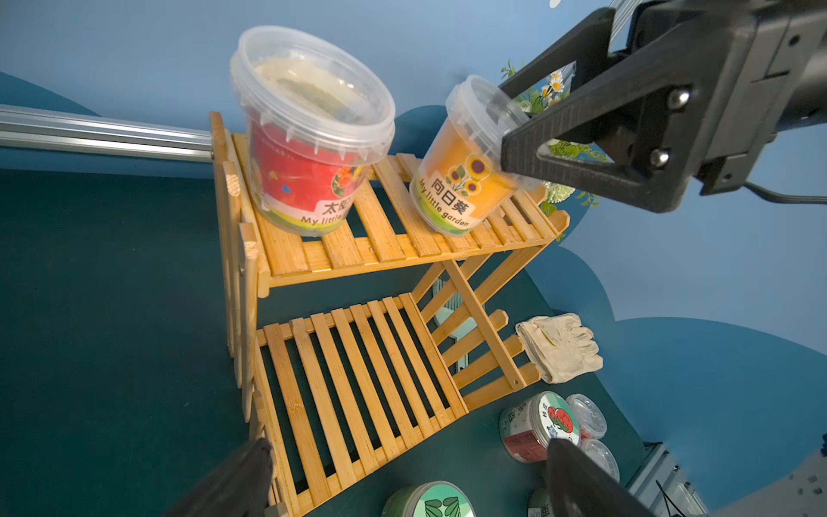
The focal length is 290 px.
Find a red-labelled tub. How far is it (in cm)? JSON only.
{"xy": [309, 147], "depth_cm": 11.2}
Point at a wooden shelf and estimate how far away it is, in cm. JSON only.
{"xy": [357, 371], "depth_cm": 39.7}
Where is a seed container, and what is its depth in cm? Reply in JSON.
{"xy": [465, 179], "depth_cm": 15.7}
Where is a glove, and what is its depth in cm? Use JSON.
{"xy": [559, 346], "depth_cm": 62.9}
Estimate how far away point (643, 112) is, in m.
0.113
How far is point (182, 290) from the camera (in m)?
0.372
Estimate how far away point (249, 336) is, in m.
0.180
